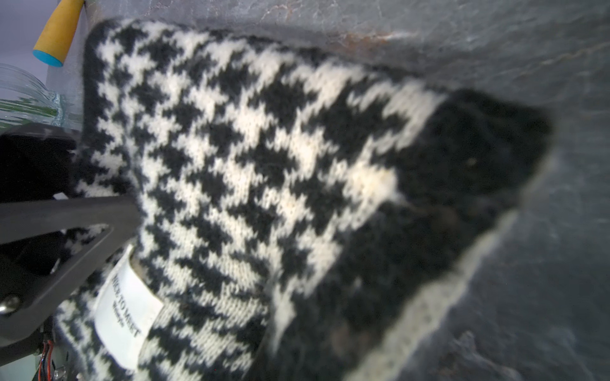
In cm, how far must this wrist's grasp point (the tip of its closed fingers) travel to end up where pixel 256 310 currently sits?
2.3

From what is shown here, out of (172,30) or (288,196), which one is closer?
(288,196)

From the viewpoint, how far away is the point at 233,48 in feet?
0.322

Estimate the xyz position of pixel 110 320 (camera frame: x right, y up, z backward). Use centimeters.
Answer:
(-11.6, -7.4, -12.7)

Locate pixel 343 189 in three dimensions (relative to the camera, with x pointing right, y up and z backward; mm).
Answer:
(13, -1, -73)

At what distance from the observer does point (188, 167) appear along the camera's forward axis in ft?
0.336

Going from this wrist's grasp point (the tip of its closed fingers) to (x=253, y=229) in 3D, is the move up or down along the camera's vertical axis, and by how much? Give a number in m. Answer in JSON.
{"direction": "up", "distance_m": 0.034}

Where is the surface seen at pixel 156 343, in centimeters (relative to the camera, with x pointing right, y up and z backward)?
(-7.9, -7.8, -11.4)

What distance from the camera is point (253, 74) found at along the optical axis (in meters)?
0.090

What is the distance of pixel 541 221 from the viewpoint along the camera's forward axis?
0.067 m

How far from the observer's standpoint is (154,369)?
0.115 m

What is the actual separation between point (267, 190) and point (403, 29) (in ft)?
0.273

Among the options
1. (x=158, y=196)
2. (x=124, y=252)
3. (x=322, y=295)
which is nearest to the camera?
(x=322, y=295)

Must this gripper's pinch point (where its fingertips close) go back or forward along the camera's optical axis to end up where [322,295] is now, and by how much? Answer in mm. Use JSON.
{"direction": "back", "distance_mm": 29}

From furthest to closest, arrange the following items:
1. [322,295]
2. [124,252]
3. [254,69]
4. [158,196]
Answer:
[124,252] > [158,196] > [254,69] > [322,295]

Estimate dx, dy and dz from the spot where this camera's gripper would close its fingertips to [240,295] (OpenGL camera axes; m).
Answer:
(-0.030, 0.004, -0.003)

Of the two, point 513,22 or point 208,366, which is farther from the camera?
point 208,366

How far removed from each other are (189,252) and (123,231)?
52 mm

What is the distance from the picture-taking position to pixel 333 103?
8.1cm

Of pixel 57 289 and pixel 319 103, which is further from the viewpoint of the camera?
pixel 57 289

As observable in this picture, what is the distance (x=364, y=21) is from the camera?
3.76 inches

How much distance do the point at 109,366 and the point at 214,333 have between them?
9.2 centimetres

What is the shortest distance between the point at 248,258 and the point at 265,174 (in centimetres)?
3.6

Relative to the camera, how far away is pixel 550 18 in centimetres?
6.8

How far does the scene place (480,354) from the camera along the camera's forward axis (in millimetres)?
73

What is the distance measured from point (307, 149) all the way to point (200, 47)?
0.073 meters

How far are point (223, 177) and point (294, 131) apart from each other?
1.52 inches
